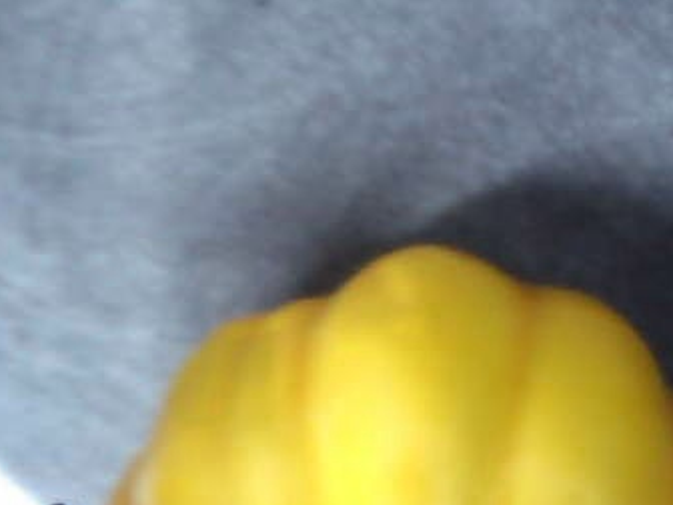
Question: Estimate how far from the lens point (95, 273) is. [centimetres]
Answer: 13.6 cm

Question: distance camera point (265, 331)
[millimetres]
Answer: 97 mm

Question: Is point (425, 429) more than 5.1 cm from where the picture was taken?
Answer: yes

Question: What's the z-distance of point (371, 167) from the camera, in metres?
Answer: 0.122 m

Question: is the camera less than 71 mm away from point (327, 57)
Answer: no

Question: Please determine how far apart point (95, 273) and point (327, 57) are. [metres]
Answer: 0.048 m

